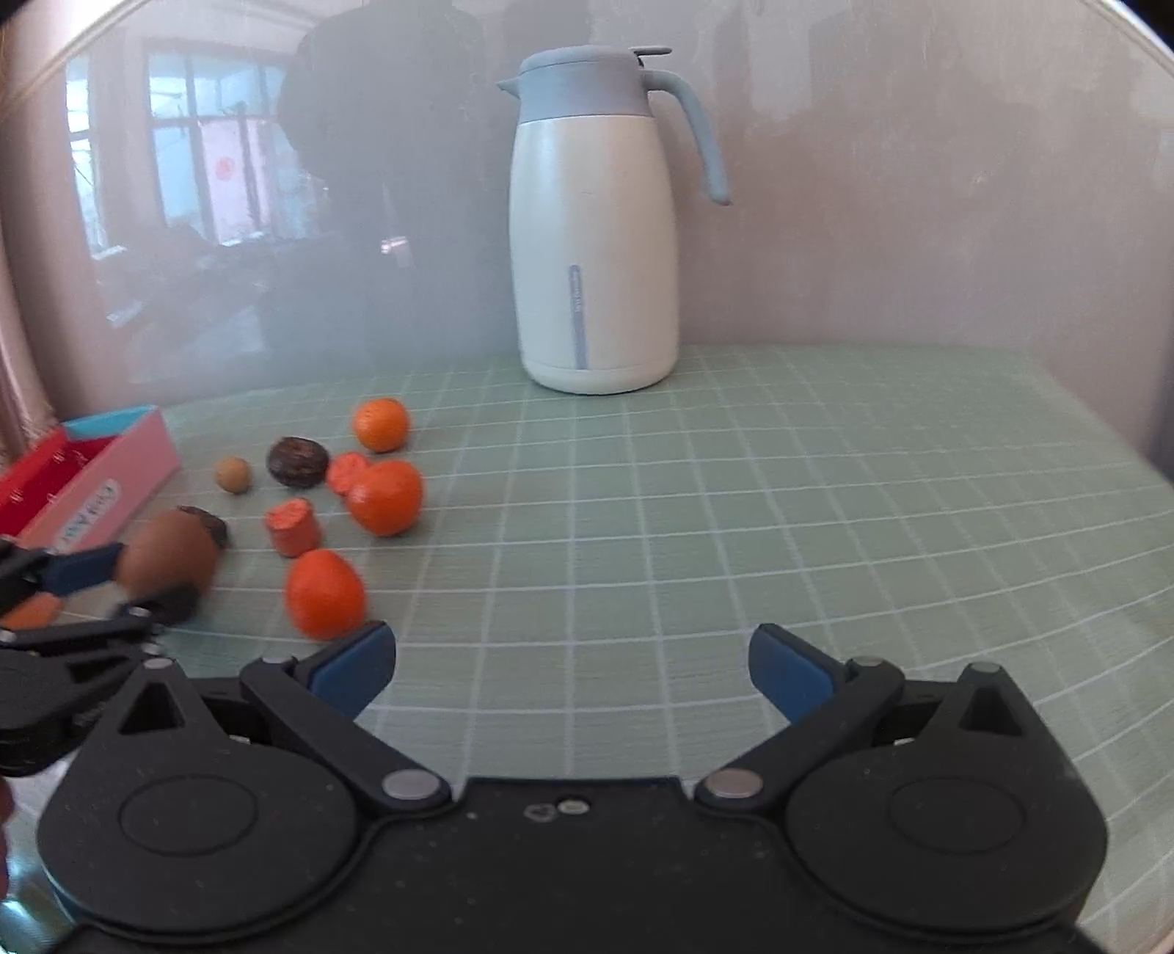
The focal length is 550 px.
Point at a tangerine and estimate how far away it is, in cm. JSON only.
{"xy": [385, 501], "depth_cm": 27.7}
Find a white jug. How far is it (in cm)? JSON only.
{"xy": [593, 223], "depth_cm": 35.0}
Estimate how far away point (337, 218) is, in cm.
46.1
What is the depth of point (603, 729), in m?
0.191
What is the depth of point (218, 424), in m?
0.452
